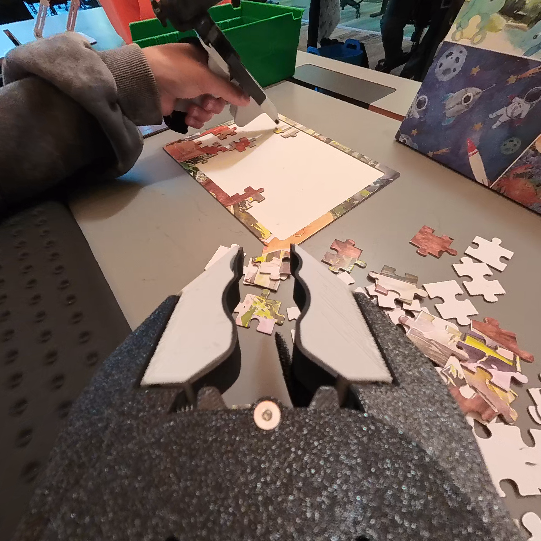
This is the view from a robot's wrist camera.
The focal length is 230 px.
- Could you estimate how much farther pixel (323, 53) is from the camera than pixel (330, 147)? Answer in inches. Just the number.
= 61.5
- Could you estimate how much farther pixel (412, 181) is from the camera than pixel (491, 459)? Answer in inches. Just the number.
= 6.2
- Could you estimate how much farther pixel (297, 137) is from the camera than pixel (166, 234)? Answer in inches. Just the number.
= 4.4
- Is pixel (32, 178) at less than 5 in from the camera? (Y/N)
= N.
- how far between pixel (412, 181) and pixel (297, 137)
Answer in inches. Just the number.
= 7.6
